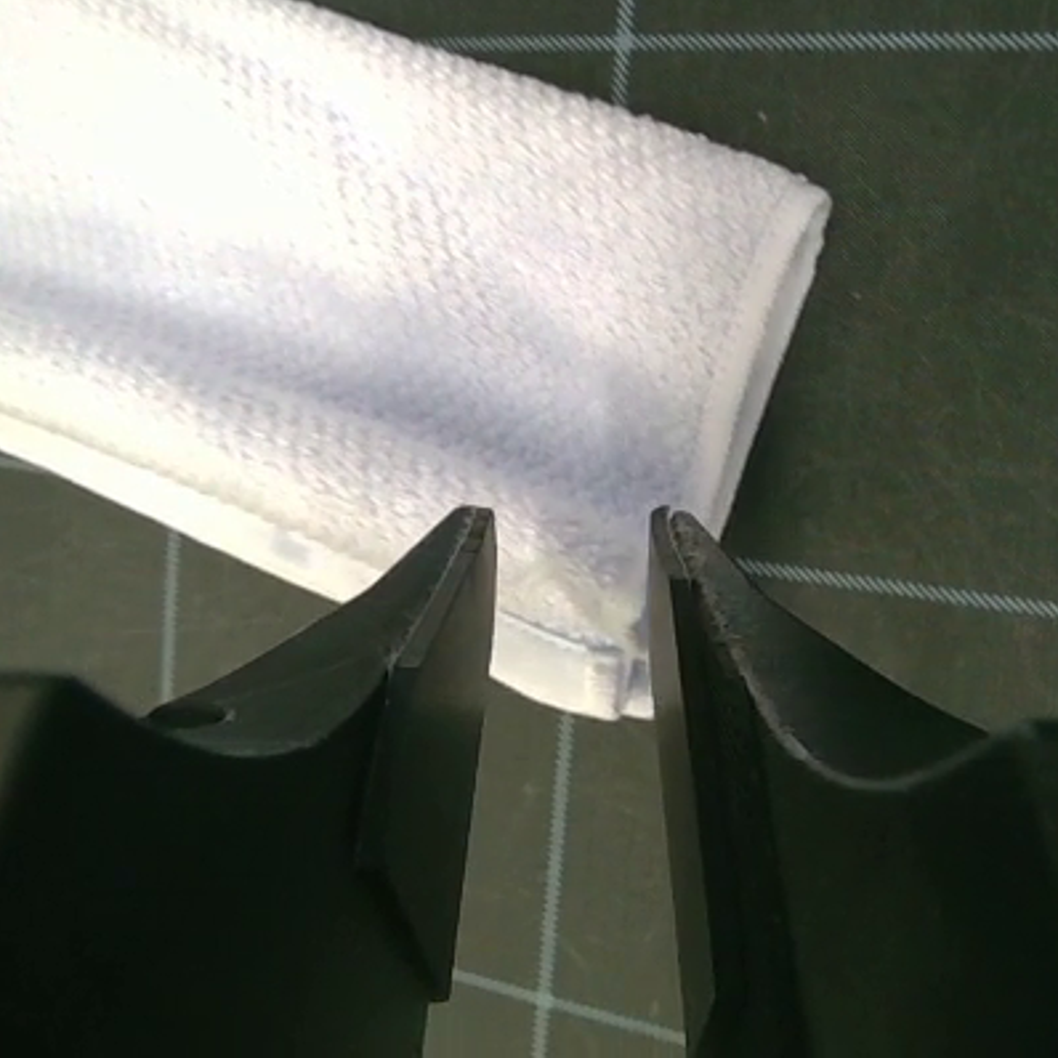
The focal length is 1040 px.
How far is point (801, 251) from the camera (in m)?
0.20
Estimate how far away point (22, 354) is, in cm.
23.0
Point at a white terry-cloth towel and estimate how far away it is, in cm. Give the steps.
Pixel: (301, 280)
Edge pixels: (174, 528), (357, 23)
Apparent size = sqrt((357 - 174)^2 + (528 - 23)^2) = 537 px
Actual size: about 12.4 cm
Distance = focal length * actual size / apparent size = 1040 * 12.4 / 537 = 24.0 cm
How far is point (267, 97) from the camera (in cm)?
23.7
